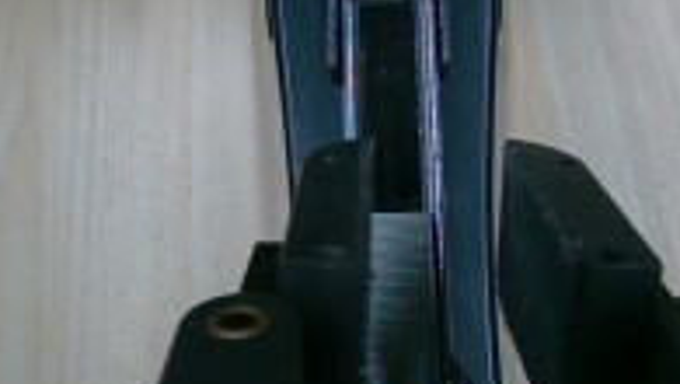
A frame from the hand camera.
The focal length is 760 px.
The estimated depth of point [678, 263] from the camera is 16.2 centimetres.
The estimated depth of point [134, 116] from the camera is 17.8 centimetres.
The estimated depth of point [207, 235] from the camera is 17.0 centimetres.
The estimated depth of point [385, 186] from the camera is 11.9 centimetres.
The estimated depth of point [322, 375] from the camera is 7.6 centimetres.
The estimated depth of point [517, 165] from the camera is 9.4 centimetres.
